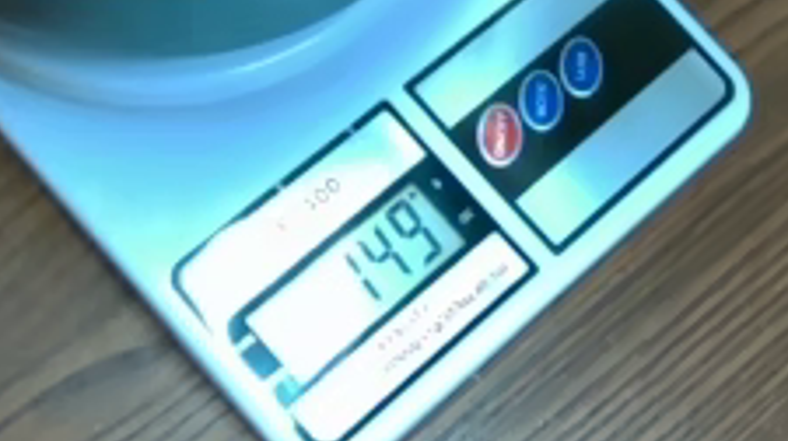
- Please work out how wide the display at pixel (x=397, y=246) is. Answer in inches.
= 0.8
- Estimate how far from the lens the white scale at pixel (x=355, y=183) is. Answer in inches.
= 10.7
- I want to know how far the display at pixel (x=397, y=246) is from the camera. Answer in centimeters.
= 26.9
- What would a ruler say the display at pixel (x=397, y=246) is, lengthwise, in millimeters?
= 51
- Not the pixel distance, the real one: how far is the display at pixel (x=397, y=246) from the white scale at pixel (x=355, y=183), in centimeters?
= 1.8
